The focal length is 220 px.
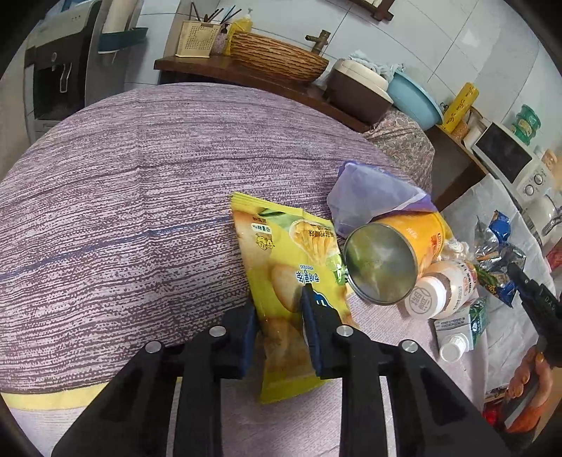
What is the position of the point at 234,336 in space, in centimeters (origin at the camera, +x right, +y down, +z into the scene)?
(-1.8, 3.8, 7.3)

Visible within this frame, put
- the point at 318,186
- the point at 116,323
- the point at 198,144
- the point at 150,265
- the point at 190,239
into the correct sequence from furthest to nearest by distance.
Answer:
1. the point at 318,186
2. the point at 198,144
3. the point at 190,239
4. the point at 150,265
5. the point at 116,323

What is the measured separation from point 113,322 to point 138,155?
0.153 m

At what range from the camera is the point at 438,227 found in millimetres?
180

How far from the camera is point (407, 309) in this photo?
0.557ft

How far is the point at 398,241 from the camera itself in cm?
13.4

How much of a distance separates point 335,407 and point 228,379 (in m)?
0.074

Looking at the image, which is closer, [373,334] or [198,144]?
[373,334]

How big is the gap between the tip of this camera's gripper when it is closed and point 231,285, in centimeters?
3.3

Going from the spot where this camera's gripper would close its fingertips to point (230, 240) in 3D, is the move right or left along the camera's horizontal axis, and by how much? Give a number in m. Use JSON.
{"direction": "left", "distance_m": 0.037}

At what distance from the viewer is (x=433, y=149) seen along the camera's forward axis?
2.314 ft

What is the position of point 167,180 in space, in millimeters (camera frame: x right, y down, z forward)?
(-98, -47, 161)

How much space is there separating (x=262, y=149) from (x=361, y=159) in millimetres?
215

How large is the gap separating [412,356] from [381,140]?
80.3 centimetres

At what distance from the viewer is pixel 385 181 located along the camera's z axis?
0.159 metres

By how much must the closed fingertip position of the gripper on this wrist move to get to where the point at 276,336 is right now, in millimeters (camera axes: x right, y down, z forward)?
(-3, 16, -31)

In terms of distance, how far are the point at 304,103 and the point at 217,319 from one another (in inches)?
26.82

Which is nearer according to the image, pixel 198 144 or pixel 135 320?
pixel 135 320

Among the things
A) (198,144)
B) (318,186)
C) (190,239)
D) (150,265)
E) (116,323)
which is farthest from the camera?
(318,186)

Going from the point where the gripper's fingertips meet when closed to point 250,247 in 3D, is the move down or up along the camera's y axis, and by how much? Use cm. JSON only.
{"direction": "up", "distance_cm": 2.8}

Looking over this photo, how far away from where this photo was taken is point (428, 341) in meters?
0.171

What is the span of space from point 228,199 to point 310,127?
0.266m

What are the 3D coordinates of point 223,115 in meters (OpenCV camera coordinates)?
(-0.084, -0.171, 0.267)

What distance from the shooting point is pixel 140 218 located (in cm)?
13.2

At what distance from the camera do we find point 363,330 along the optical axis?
0.152 meters

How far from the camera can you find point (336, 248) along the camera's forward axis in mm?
170

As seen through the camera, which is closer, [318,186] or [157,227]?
[157,227]
